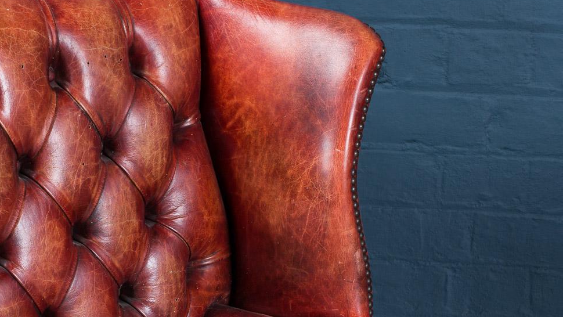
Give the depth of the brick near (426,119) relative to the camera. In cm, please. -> Around 221.3 centimeters
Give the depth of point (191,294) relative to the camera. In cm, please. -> Around 185.4 centimeters
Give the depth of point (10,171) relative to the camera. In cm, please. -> Around 166.1 centimeters
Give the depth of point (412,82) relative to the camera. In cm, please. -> Around 219.5 centimeters
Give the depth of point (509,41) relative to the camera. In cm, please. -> Around 215.8 centimeters
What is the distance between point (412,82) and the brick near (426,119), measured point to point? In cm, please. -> Around 6.6 centimeters
